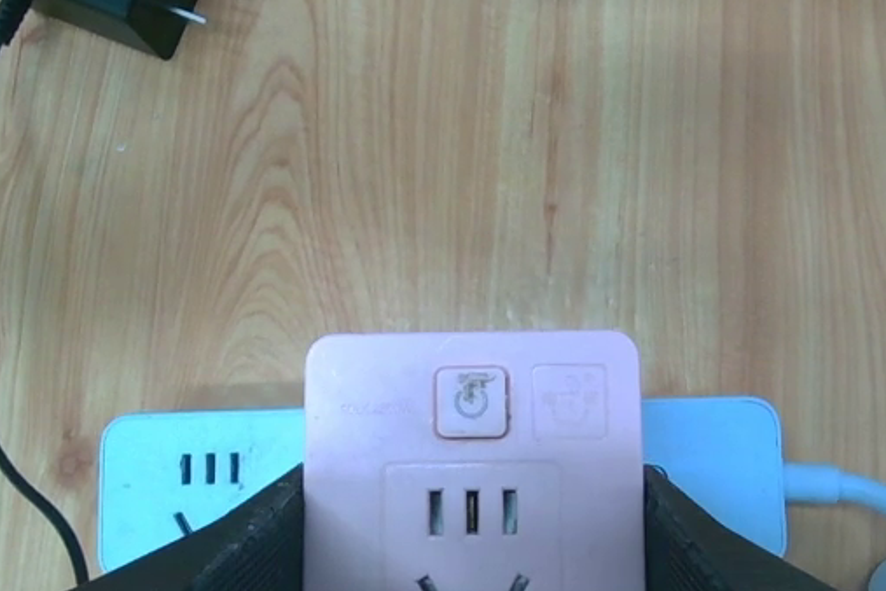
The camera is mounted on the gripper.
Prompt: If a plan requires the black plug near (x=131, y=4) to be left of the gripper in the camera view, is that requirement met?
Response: yes

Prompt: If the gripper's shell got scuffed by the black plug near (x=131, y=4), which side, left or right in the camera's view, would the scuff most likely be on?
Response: left

